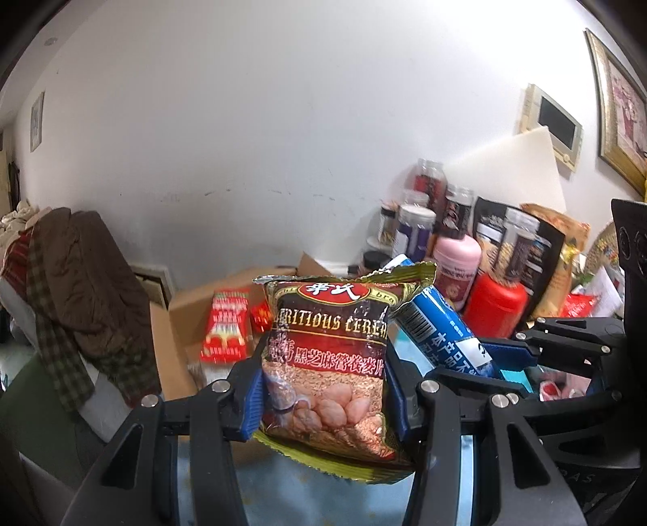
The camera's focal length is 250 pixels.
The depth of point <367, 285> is 92 mm.
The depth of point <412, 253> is 378 mm.
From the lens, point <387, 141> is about 480 mm away.
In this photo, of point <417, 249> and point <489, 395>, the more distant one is point <417, 249>.
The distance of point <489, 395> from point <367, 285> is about 78 mm.
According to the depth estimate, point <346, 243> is 617 mm from the camera.
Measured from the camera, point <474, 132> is 420 mm away.
